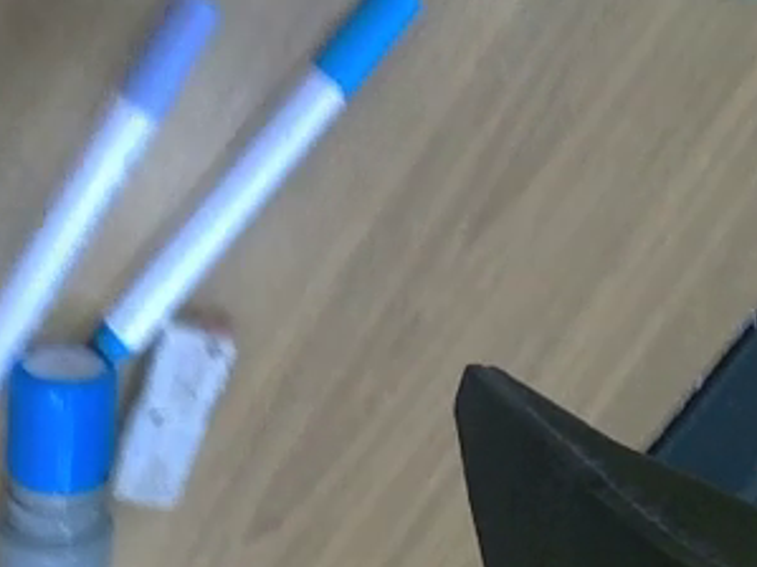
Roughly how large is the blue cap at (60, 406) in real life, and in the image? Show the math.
True span ≈ 3.8 cm
Edges: (60, 345), (60, 494)
Span in the image = 494 - 345 = 149 px
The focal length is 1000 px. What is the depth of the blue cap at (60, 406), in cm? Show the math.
Distance from the camera = focal length · true span / span in the image = 1000 · 3.8 / 149 = 25.5 cm
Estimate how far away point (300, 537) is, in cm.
31.7
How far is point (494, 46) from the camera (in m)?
0.268
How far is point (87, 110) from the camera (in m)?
0.247
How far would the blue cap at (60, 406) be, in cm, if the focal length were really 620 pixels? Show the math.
Distance from the camera = focal length · true span / span in the image = 620 · 3.8 / 149 = 15.8 cm
